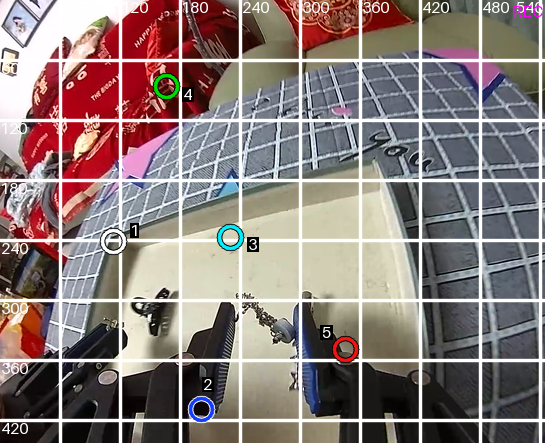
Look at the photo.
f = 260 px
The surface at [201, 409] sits 5.6cm from the camera.
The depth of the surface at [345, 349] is 13.6cm.
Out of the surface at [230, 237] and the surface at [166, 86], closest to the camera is the surface at [230, 237].
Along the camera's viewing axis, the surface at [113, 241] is 26.3cm out.
